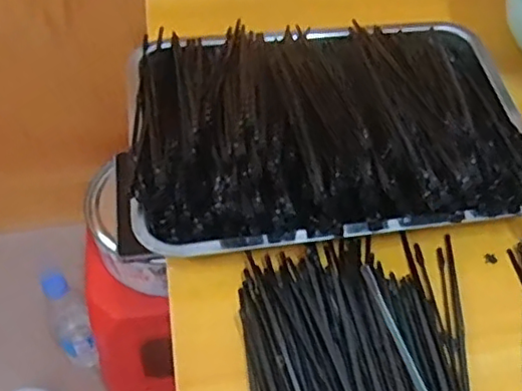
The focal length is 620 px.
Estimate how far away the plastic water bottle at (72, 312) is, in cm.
89.6
